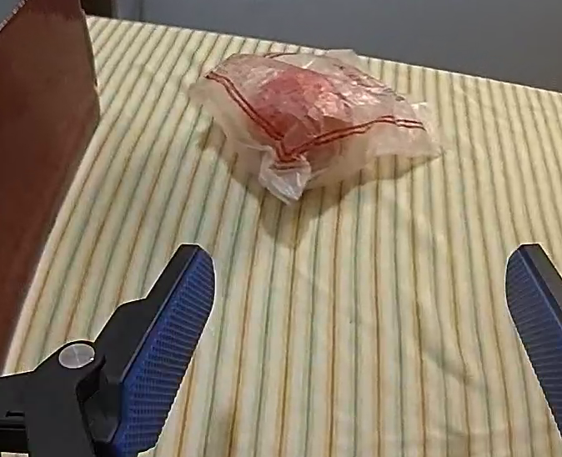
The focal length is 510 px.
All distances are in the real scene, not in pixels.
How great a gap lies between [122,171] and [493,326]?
192mm

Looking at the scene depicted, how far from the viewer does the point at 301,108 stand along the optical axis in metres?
0.22

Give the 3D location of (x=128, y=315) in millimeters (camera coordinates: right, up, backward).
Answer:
(-29, -18, -95)

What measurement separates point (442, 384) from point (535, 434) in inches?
1.84

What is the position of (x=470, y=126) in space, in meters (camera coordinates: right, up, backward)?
(0.113, 0.059, -0.287)

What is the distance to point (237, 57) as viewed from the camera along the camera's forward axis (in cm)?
23.4

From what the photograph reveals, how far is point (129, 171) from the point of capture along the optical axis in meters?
0.25

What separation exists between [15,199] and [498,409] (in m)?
0.21

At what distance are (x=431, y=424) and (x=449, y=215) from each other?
0.11m

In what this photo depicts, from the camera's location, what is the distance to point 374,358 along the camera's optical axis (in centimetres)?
20.5

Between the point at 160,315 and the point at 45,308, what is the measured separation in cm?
13.8

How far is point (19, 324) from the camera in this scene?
7.89 inches

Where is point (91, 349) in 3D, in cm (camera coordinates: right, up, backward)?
(-3.4, -2.3, -8.5)

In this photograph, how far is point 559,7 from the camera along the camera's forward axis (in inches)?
22.76

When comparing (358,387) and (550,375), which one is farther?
(358,387)

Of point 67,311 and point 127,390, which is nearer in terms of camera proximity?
point 127,390

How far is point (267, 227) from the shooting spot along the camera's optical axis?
0.24 metres

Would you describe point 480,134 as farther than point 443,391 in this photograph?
Yes

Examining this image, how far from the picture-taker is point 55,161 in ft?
0.73

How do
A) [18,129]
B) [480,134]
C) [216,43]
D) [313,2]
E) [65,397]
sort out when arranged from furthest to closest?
1. [313,2]
2. [216,43]
3. [480,134]
4. [18,129]
5. [65,397]

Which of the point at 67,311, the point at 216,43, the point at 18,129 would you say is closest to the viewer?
the point at 18,129

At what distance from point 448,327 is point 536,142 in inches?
5.63

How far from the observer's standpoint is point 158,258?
0.742 ft
